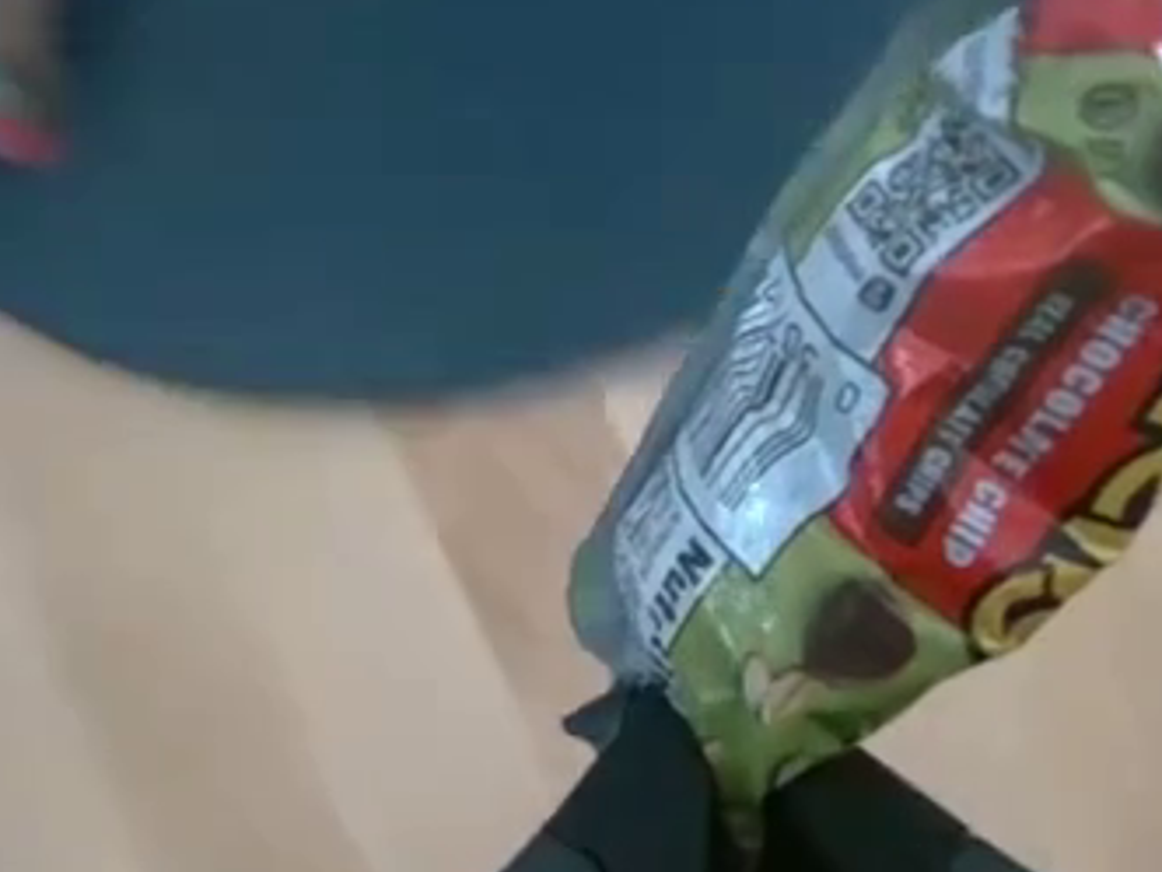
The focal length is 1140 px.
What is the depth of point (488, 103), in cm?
27.9
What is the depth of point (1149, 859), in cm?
23.6
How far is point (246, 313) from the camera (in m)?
0.274
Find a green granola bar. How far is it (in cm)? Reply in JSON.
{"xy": [992, 337], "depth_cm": 7.9}
